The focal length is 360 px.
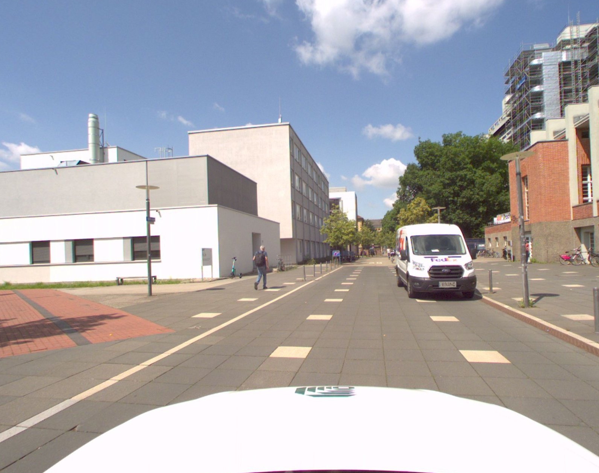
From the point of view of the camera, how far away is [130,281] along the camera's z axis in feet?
74.8

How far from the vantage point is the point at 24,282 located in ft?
81.9

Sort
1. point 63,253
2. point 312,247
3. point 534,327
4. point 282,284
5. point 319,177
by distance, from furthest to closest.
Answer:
point 319,177 > point 312,247 > point 63,253 > point 282,284 > point 534,327

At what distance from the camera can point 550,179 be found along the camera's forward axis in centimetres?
2599

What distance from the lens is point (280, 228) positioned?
4136cm

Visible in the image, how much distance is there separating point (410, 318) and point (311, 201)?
47.3 m

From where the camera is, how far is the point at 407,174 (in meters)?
63.7

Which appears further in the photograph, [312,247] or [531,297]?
[312,247]

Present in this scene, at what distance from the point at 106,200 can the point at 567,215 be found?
33.1m

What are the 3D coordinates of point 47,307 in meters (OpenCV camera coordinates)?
(-7.39, 2.10, 11.12)

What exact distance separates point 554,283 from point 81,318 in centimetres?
1543

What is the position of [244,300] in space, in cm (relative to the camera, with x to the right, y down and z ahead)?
(-168, 197, 1137)

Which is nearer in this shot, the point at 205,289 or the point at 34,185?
the point at 205,289

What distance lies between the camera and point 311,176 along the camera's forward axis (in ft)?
182

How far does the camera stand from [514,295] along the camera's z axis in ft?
35.6

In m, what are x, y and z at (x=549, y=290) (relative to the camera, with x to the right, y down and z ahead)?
(8.10, 1.75, 11.28)

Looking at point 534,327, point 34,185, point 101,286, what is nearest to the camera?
point 534,327

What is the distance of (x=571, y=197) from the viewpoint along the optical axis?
2559cm

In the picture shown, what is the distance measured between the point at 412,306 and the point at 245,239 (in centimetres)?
1892

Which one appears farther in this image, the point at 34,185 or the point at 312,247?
the point at 312,247

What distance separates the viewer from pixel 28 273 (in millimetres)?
24935

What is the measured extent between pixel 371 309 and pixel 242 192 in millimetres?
23703

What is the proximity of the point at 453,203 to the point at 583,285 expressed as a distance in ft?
152
